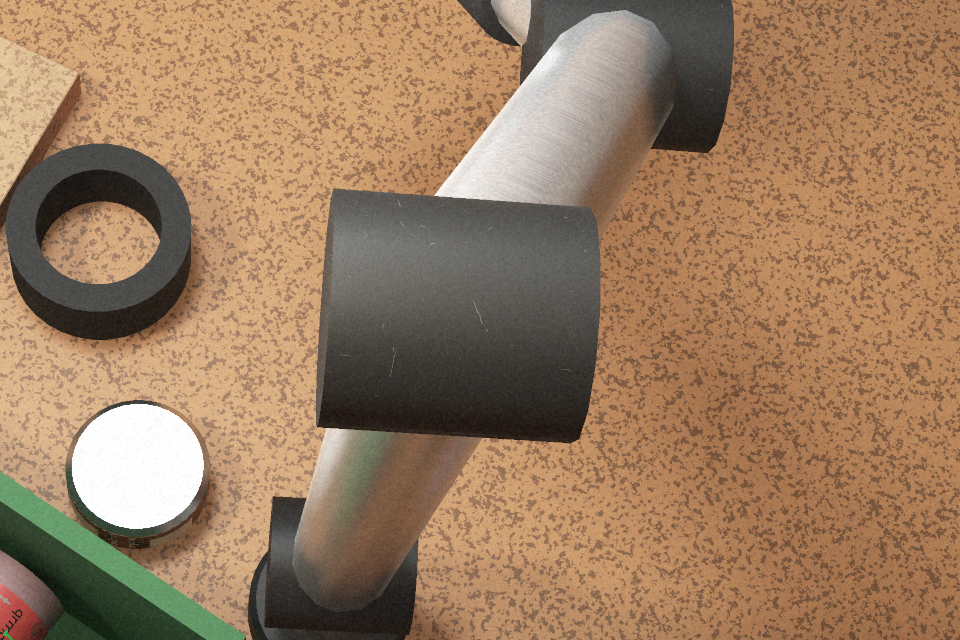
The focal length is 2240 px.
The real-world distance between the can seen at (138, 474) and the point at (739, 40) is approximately 0.51 metres.
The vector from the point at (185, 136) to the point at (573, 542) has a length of 0.36 metres.
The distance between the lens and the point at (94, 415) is 1.34 metres.
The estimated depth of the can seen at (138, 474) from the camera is 1.32 metres.
